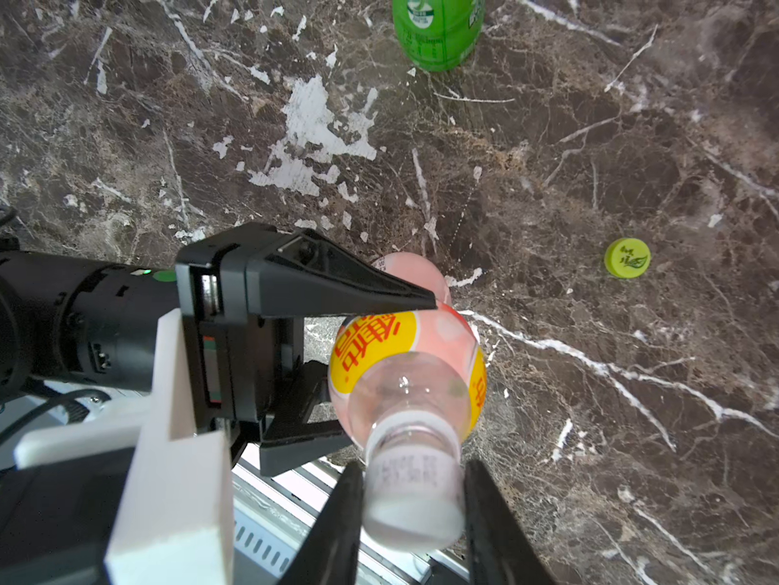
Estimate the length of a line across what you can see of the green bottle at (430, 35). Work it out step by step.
Actual size ≈ 6.0 cm
Edge pixels: (397, 35), (478, 35)
Size in pixels = 478 - 397 = 81 px
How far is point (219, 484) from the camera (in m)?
0.080
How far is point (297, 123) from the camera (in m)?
0.293
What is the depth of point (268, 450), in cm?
15.1
